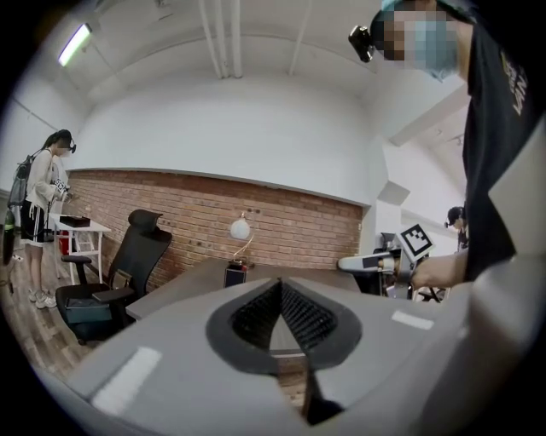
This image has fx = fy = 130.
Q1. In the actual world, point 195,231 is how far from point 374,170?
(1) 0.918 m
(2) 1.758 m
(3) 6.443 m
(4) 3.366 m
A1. 2

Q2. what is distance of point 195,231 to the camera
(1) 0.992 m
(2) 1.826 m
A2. 1

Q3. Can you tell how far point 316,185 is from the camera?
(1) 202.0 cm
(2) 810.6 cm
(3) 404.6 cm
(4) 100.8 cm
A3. 4

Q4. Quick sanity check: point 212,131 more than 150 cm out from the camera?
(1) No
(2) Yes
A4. 1

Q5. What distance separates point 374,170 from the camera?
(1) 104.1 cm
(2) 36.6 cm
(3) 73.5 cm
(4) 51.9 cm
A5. 1

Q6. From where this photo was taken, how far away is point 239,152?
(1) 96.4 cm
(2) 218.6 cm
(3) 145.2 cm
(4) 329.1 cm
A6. 1

